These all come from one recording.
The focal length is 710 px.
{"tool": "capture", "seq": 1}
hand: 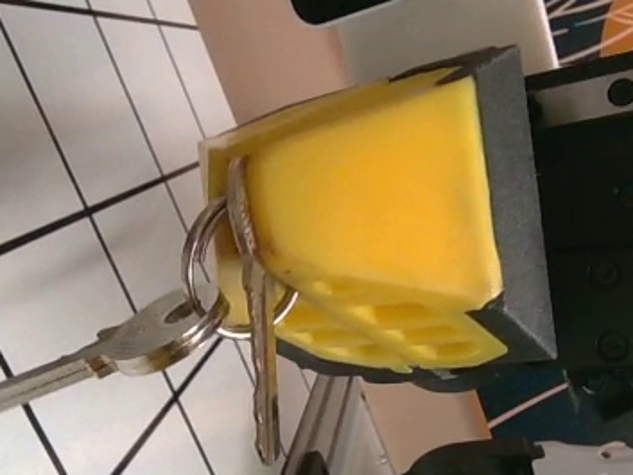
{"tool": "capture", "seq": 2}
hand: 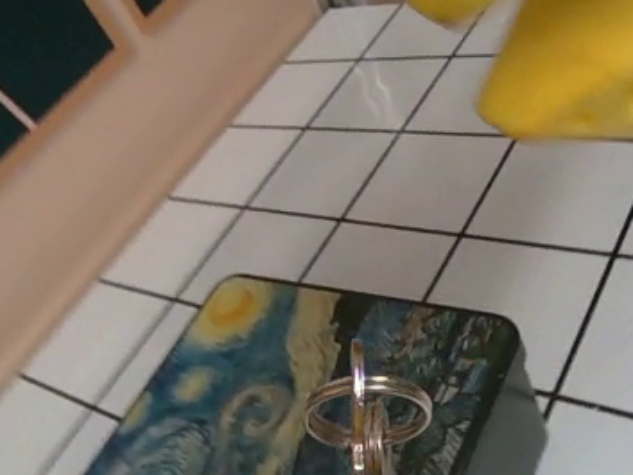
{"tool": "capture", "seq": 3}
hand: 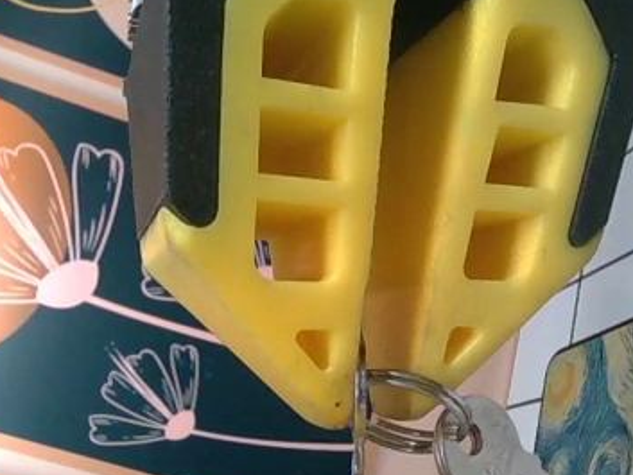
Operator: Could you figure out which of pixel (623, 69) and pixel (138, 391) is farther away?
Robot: Pixel (138, 391).
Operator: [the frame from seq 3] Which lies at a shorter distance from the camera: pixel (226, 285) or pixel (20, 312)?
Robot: Pixel (226, 285).
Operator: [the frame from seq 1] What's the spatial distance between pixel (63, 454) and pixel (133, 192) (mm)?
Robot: 166 millimeters.
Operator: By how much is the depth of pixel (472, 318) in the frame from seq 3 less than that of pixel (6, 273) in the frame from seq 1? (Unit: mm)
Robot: 167 millimeters.
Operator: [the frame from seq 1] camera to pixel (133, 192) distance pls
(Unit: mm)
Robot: 390 millimeters.
